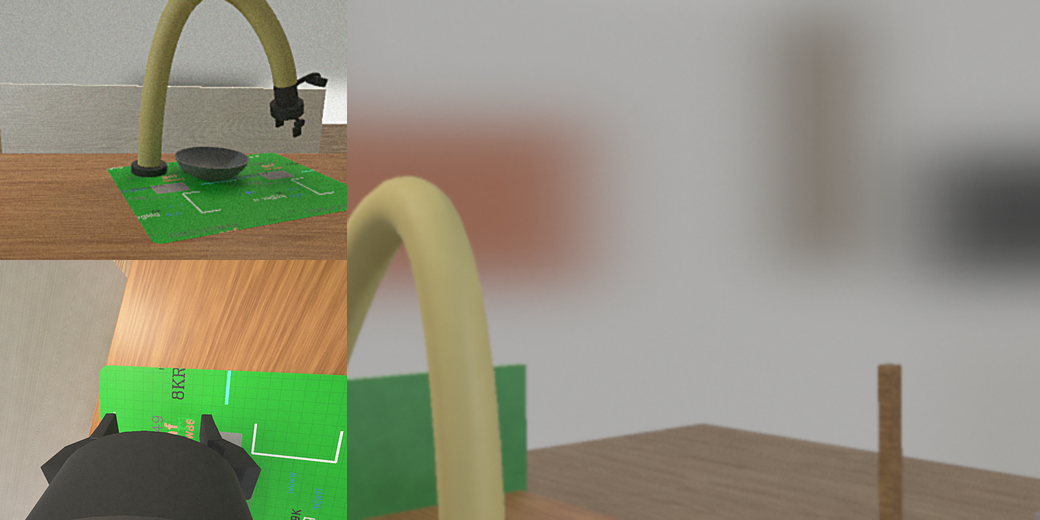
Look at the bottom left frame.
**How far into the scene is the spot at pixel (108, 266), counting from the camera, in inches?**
About 24.6 inches from the camera.

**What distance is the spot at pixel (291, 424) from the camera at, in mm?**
It's 201 millimetres away.

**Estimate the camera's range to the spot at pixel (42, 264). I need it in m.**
The spot at pixel (42, 264) sits about 0.408 metres away.

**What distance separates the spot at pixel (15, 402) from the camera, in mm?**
The depth is 462 millimetres.

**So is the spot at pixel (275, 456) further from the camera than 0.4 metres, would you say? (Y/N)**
N

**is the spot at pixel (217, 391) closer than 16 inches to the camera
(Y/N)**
Y

